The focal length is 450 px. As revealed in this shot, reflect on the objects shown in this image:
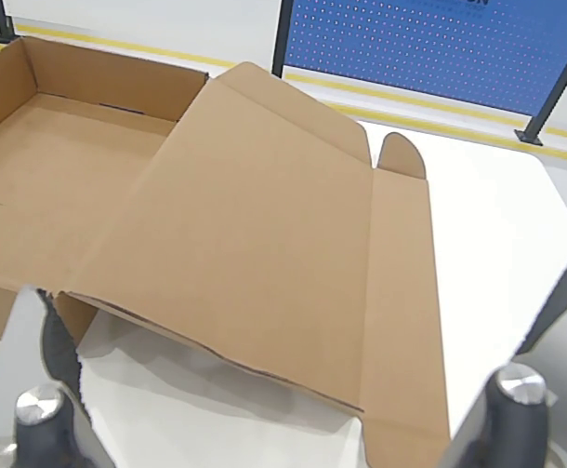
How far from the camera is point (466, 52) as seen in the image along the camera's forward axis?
232.7 cm

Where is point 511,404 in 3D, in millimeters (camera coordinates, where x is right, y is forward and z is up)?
(40, 74, -29)

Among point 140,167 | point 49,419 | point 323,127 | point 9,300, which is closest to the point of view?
point 49,419

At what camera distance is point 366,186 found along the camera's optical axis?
47.8 cm

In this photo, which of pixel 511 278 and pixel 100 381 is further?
pixel 511 278

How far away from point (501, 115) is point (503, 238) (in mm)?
2428

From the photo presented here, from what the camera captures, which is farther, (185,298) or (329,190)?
(329,190)

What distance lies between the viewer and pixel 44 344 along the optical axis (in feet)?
0.312

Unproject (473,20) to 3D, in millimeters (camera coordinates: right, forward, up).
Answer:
(940, 2224, 1044)

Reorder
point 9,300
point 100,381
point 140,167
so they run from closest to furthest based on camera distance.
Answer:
point 9,300
point 100,381
point 140,167

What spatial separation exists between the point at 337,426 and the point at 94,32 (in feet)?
8.932

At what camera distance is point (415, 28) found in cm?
228.0

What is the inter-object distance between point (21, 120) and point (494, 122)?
260.2cm

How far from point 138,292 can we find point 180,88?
0.301m

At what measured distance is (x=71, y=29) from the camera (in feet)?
8.130

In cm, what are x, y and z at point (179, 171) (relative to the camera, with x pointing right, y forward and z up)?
(-8.2, 36.3, 5.0)

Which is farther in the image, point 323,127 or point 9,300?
point 323,127

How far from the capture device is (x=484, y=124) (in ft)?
8.266

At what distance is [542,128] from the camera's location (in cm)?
259.7

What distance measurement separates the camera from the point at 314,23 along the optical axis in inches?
91.50

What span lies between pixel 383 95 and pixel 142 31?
136.2 centimetres

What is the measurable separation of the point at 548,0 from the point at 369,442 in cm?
251.8

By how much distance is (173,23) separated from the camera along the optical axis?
240.0cm
